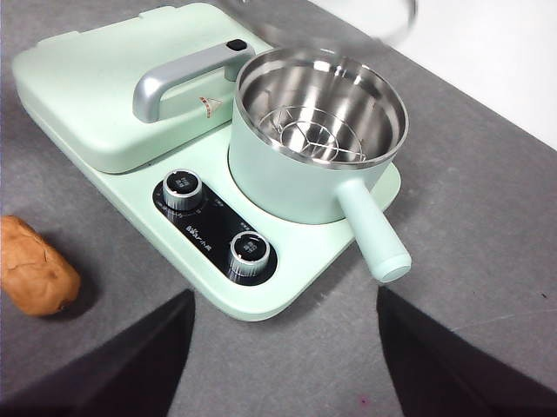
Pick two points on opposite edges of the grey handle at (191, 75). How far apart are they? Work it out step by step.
True size ≈ 13.0 cm
Opposite edges: (133, 105), (250, 46)
Size in pixels = √((250 - 133)² + (105 - 46)²) = 131 px
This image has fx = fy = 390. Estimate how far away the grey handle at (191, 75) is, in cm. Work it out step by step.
Depth = focal length · true size / size in pixels = 390 · 13.0 / 131 = 38.7 cm
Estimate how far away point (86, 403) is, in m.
0.068
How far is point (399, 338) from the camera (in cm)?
10.2
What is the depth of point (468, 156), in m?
0.582
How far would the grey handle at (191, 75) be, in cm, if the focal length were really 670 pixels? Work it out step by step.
Depth = focal length · true size / size in pixels = 670 · 13.0 / 131 = 66.5 cm
